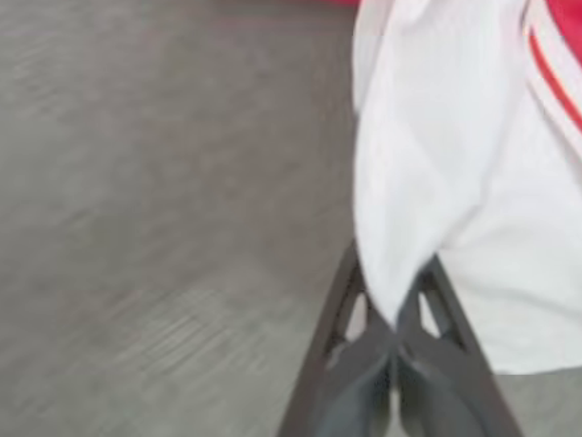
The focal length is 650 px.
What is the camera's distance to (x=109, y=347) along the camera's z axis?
153mm

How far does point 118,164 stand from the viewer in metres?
0.156

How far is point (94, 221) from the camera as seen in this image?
0.154 m

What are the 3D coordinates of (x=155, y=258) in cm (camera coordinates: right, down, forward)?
(-3.1, 0.9, 15.7)

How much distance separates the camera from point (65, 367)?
5.92 inches

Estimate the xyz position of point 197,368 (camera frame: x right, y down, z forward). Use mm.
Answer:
(-21, 34, 159)

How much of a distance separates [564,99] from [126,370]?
0.390ft

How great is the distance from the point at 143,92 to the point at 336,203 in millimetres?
55

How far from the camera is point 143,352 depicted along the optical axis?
0.156 meters

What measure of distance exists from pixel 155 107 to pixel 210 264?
0.039 m

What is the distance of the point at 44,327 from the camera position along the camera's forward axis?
149 mm

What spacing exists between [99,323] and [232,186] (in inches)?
1.67

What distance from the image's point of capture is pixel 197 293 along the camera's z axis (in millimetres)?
160

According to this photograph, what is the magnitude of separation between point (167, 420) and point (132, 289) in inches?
1.20

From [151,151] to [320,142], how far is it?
4.3cm

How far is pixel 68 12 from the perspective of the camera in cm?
15.5

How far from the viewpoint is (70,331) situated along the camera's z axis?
0.496 feet

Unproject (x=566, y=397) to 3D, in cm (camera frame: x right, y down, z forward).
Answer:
(8.7, 5.8, 20.3)
